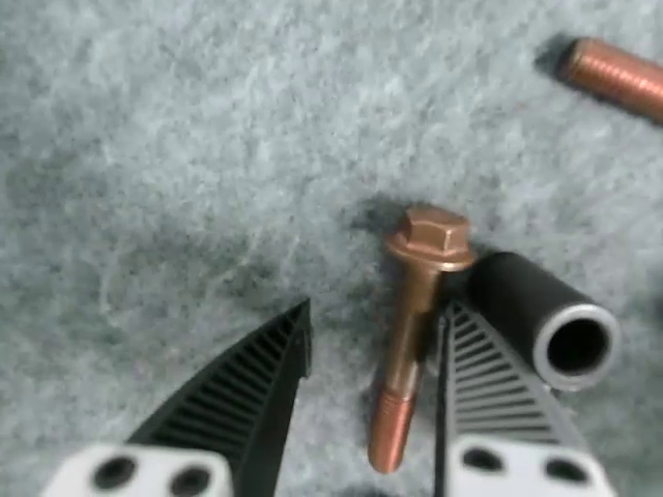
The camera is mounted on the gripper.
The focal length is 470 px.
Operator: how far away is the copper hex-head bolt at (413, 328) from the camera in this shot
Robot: roughly 0.101 m
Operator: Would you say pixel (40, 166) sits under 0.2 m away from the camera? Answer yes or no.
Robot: yes
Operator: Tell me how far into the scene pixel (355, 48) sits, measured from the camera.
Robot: roughly 0.089 m
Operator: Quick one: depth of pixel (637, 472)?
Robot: roughly 0.116 m
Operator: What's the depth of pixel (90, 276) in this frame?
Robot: roughly 0.109 m
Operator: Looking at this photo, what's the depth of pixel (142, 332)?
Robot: roughly 0.113 m
